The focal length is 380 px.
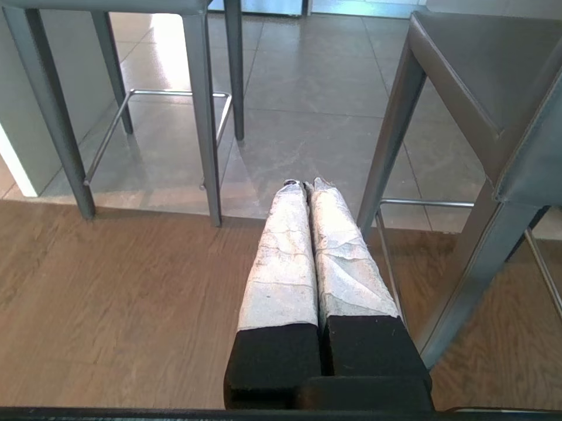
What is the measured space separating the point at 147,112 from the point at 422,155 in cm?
98.0

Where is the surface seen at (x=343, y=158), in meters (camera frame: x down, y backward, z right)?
(-0.172, -1.248, 0.207)

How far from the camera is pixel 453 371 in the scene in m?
0.77

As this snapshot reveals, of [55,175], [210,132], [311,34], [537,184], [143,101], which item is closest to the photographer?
[537,184]

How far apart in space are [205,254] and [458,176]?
82.5 cm

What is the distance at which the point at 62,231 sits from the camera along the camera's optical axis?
0.94 metres

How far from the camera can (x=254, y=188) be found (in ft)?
3.65

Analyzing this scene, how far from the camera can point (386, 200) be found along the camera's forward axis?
3.369ft

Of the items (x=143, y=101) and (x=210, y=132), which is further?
(x=143, y=101)

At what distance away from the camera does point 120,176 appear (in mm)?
1111

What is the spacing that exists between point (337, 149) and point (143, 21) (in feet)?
4.98

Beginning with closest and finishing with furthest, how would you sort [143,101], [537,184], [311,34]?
[537,184] → [143,101] → [311,34]

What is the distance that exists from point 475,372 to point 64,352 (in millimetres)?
819

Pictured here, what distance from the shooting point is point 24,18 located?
646 millimetres

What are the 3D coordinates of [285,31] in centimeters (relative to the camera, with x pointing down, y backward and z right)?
(-98.5, -207.9, 2.9)

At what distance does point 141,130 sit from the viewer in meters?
1.29

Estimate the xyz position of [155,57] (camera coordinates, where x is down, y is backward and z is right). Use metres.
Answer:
(-0.716, -1.755, -0.585)

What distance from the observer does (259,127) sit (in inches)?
53.86

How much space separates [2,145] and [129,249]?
0.40 m

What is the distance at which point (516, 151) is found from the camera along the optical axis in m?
0.30

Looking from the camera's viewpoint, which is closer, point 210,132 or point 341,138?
point 210,132

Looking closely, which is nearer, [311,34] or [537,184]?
[537,184]

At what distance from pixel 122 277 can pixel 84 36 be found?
832 millimetres
